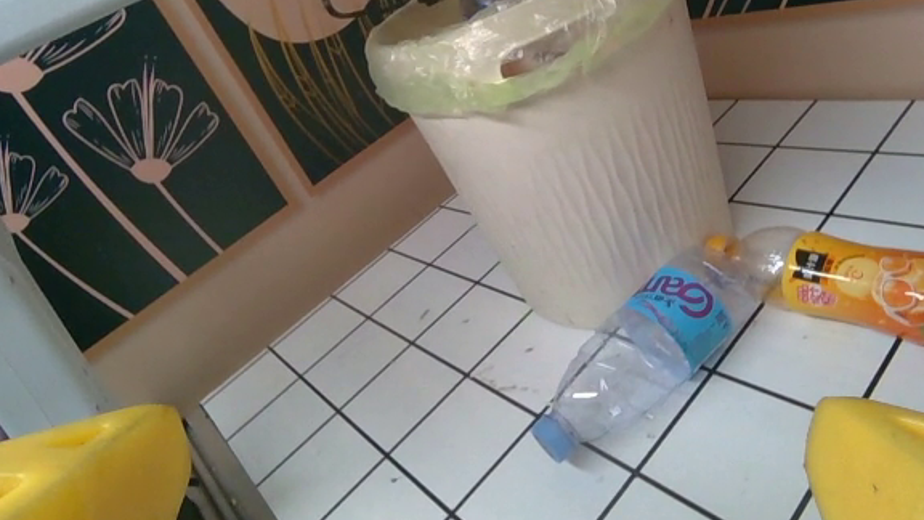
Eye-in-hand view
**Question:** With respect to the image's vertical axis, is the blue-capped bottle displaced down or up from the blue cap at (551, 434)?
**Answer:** up

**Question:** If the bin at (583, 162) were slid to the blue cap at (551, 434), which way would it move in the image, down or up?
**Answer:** down

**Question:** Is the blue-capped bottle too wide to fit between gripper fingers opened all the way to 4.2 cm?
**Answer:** yes

